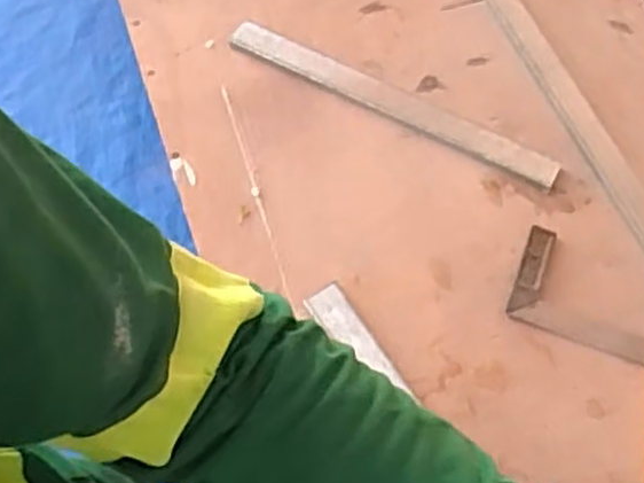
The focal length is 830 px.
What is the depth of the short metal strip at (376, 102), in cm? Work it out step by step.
Endpoints: (233, 31), (558, 178)
Real span ≈ 38.9 cm
Span in pixels = √((558 − 233)² + (178 − 31)²) = 357 px
Distance from the camera = focal length × real span / span in pixels = 830 × 38.9 / 357 = 90.4 cm
